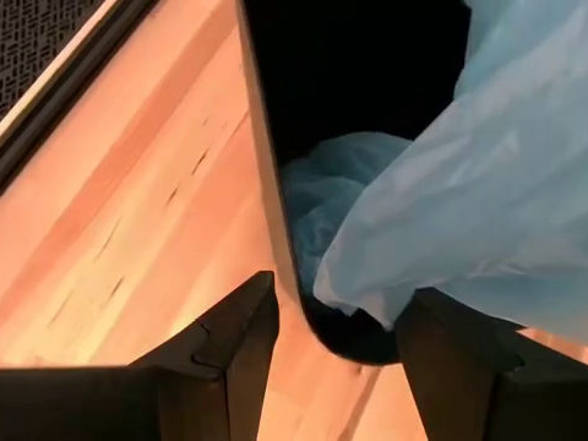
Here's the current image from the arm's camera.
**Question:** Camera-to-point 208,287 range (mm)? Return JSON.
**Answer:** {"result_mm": 339}

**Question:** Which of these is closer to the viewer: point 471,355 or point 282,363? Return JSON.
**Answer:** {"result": "point 471,355"}

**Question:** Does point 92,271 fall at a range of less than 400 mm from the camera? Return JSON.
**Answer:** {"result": true}

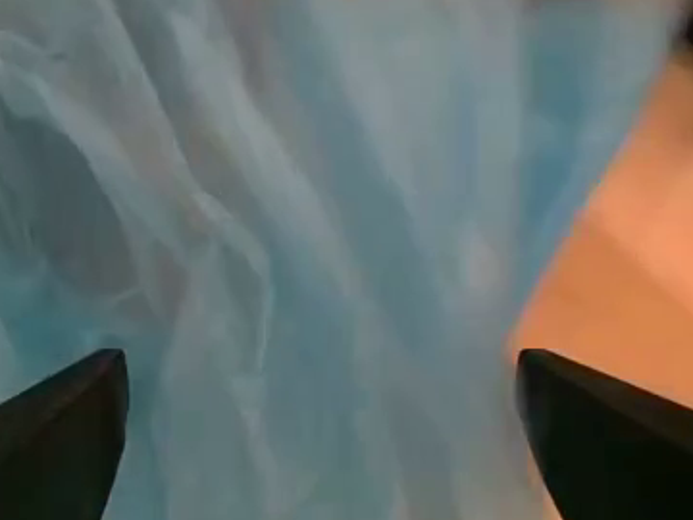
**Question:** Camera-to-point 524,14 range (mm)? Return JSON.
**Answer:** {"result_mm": 176}

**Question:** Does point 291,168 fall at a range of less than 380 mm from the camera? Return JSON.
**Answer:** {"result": true}

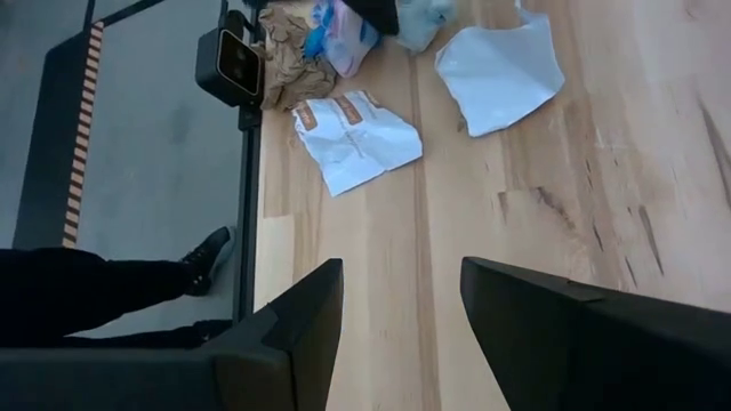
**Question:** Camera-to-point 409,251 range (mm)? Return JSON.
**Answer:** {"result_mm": 241}

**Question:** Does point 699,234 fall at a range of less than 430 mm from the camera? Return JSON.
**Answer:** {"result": true}

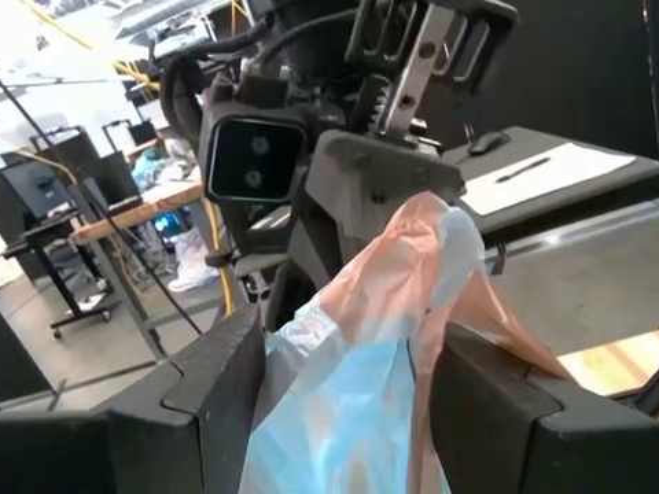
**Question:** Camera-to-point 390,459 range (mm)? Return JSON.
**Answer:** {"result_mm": 93}

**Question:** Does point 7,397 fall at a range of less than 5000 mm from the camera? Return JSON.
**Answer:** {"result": true}

